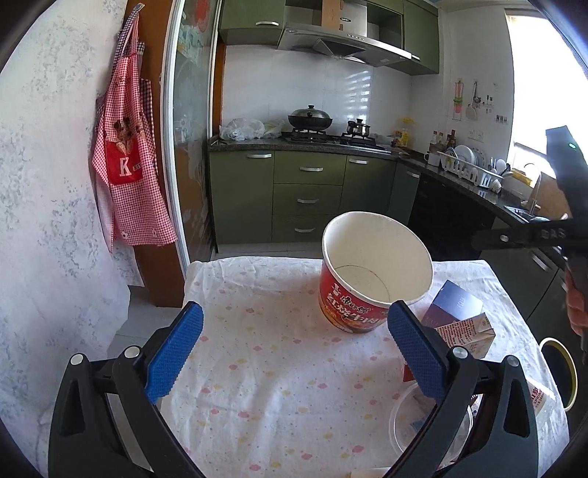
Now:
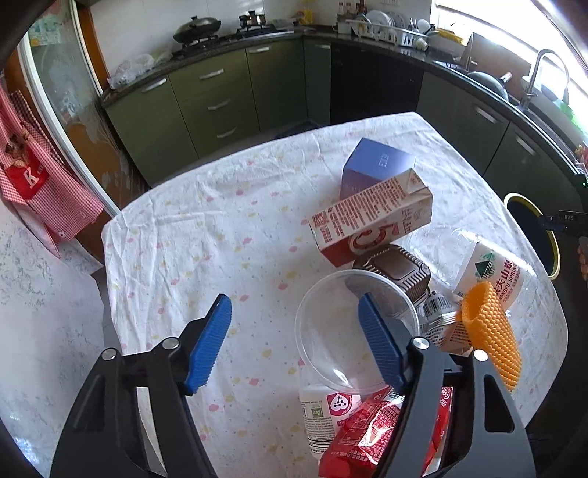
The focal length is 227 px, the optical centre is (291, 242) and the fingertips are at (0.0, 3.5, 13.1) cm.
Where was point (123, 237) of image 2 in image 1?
[215, 285]
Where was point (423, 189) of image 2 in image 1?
[489, 330]
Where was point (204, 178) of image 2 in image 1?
[311, 272]
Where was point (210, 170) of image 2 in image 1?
[317, 266]
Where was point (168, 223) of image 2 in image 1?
[266, 295]
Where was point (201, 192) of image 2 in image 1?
[305, 283]
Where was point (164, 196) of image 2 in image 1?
[269, 271]
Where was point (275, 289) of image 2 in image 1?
[351, 387]
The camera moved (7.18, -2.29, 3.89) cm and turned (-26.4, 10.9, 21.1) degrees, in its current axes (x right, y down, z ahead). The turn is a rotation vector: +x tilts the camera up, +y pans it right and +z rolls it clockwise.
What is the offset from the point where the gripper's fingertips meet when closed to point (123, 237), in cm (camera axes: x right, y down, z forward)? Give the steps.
Same point in image 1: (215, 285)
Lens distortion: too large to triangulate
Depth by eye ≈ 25.4 cm
Right of the camera ≈ -23.7 cm
Down from the camera ≈ -0.7 cm
Offset = (right, down, depth) - fingertips = (-23.7, -0.7, 25.4) - (0.0, 3.5, 13.1) = (-23.7, -4.2, 12.3) cm
Between the fingers? no
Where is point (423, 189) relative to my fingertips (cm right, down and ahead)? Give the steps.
Same point in image 1: (489, 330)
Lens distortion: too large to triangulate
Depth by eye ≈ 16.9 cm
Right of the camera ≈ 11.4 cm
Down from the camera ≈ -4.7 cm
Offset = (right, down, depth) - fingertips = (11.4, -4.7, 16.9) - (0.0, 3.5, 13.1) = (11.4, -8.2, 3.8) cm
Between the fingers? no
